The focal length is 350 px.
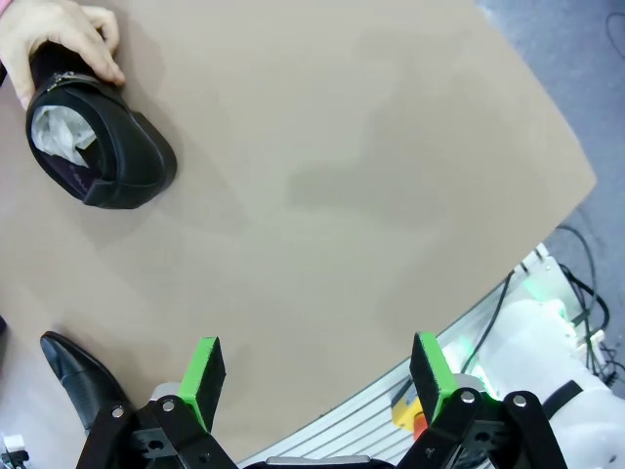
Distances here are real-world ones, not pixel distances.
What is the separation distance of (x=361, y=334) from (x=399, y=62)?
10.53 inches

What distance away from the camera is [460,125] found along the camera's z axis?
28.9cm

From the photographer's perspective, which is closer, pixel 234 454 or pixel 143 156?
pixel 143 156

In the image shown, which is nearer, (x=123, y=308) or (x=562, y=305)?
(x=123, y=308)

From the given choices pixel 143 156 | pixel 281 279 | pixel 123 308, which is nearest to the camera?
pixel 143 156

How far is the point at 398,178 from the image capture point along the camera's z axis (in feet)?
1.01

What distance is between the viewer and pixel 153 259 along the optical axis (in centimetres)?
35.2

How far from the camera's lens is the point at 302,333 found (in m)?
0.36

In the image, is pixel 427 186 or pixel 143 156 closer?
pixel 143 156

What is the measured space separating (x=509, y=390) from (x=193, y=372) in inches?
16.75

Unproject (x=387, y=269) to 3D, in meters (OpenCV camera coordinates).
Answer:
(0.070, 0.031, 0.334)

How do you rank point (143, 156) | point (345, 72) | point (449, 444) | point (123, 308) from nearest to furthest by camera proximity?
point (449, 444), point (143, 156), point (345, 72), point (123, 308)

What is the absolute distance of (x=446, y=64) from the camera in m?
0.28

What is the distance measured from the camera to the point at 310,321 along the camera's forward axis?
1.174 feet

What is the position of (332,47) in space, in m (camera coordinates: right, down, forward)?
(0.016, -0.165, 0.279)

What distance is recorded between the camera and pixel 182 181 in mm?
325

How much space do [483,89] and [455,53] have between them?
0.136ft

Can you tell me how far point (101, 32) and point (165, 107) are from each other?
0.366ft

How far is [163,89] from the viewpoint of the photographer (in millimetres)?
299

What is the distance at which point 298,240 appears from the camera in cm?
33.3

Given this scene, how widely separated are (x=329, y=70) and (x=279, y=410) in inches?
14.92

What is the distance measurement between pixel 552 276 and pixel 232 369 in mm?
460

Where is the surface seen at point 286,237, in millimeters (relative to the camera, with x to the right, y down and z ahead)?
(-26, 1, 333)
